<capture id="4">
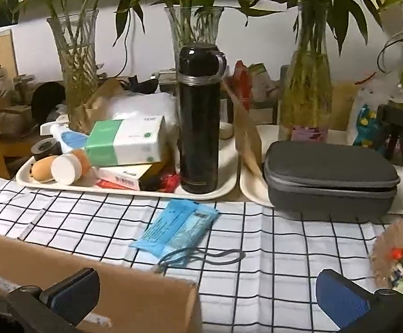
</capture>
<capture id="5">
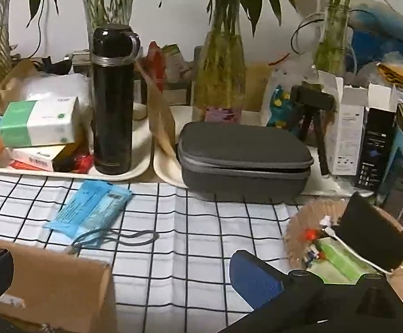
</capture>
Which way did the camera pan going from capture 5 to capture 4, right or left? left
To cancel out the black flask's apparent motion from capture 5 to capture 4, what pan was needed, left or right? right
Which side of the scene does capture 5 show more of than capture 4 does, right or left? right
